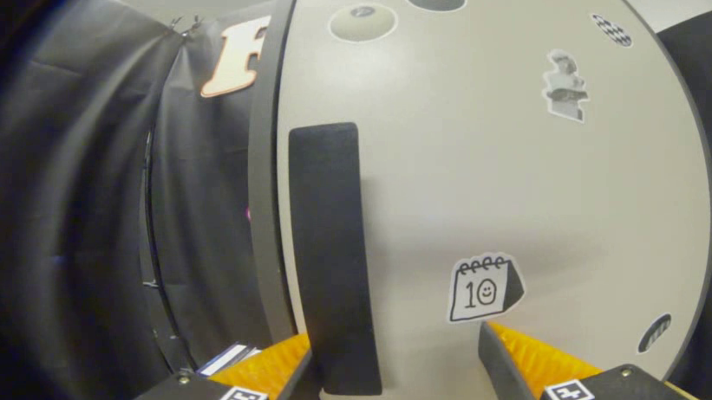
1. what is distance of the cabinet door at [505, 190] to the camera
In cm, please.
Around 13.5 cm.
2. What's the range from the camera to the point at [422, 55]? In cm, please.
Around 14.7 cm.
3. Is the separation between the point at [389, 81] and the camera under 11 cm?
No.
4. How far does the point at [390, 138] sit from the cabinet door at [505, 190]? In cm, please.
Around 6.8 cm.
5. Give the depth of the point at [390, 138] relative to the camera. In cm, please.
Around 14.4 cm.
6. What's the camera's distance to the point at [487, 224]? In cm, please.
Around 13.4 cm.
7. How far apart, point to point, are the point at [422, 55] and the point at [389, 81]? In cm, please.
Around 3.0 cm.
